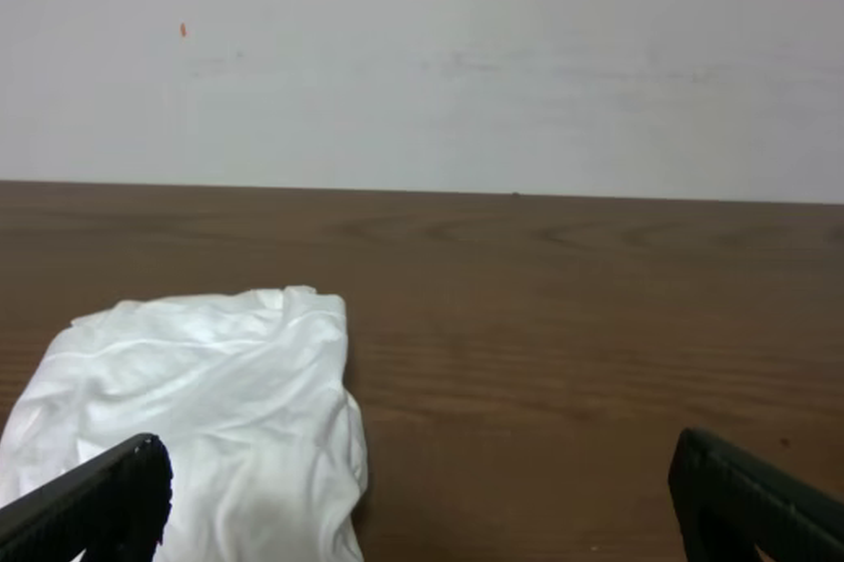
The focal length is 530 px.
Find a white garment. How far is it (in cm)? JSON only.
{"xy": [199, 369], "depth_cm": 28.1}
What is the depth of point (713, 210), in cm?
61.2
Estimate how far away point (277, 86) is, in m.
0.56
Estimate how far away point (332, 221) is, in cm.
54.3
